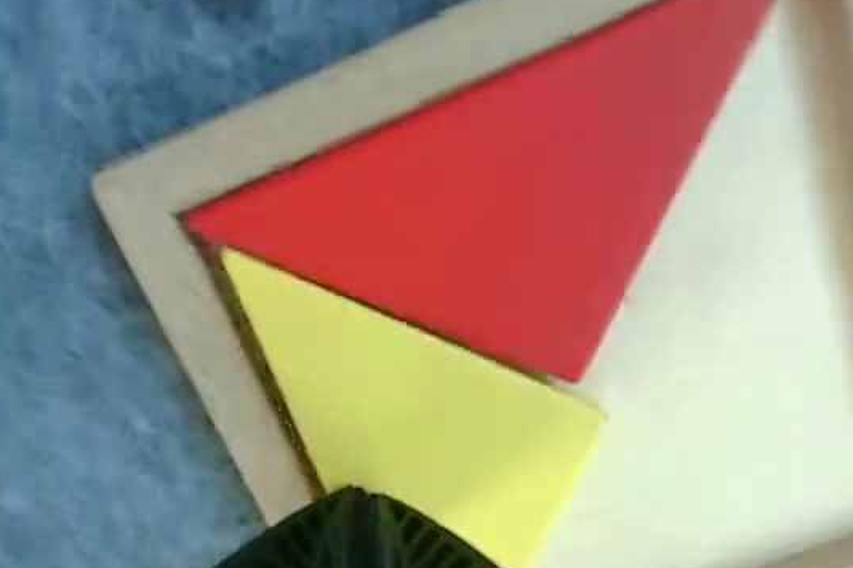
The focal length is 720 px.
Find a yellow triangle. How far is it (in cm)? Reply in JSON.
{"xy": [410, 413], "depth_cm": 11.5}
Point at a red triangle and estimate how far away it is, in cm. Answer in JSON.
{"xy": [522, 197], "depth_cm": 10.7}
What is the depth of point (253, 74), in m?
0.109
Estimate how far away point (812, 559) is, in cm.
13.5
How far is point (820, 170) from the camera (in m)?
0.114
